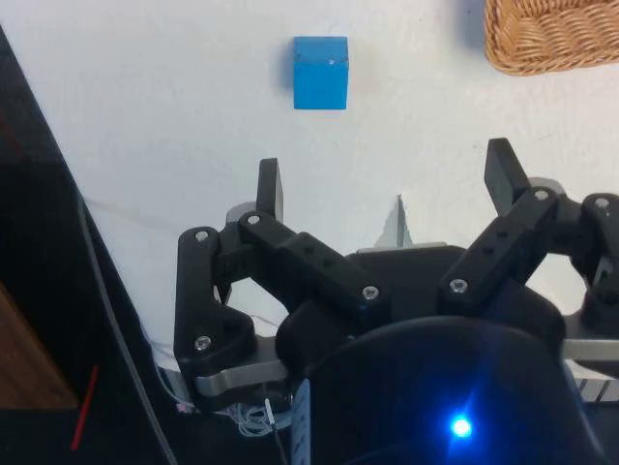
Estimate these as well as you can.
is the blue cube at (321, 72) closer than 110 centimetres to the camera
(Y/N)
Y

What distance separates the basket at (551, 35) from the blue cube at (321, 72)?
20.3 centimetres

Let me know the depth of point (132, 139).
64.7 centimetres

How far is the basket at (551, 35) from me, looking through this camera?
51.7 centimetres

